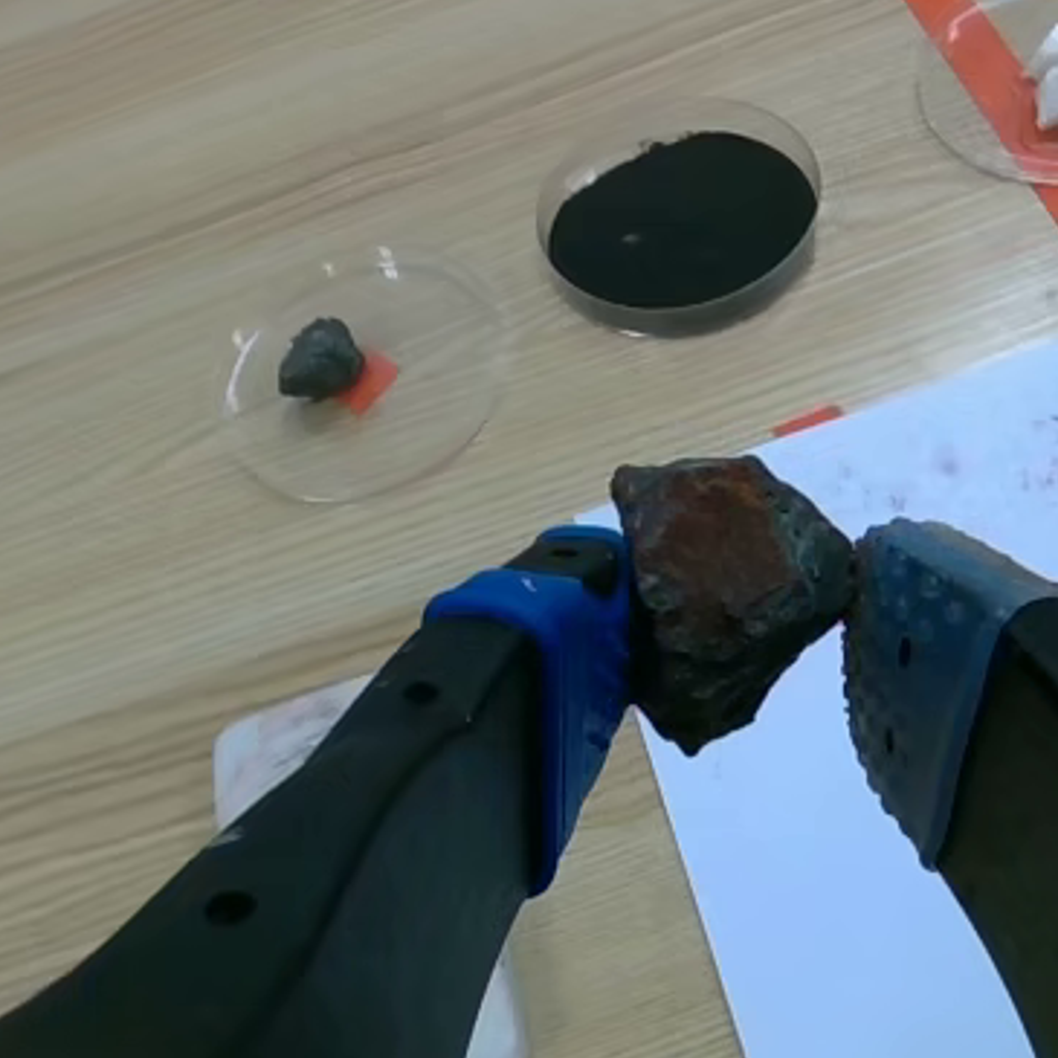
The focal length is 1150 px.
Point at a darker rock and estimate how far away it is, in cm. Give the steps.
Location: (740, 566)
Edge pixels: (725, 460), (751, 716)
Span in the image = √((751 - 725)² + (716 - 460)²) = 257 px
Actual span ≈ 3.0 cm
Distance = focal length × actual span / span in the image = 1150 × 3.0 / 257 = 13.4 cm
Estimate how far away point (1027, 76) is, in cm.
36.4
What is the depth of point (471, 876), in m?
0.104
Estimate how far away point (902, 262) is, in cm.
34.1
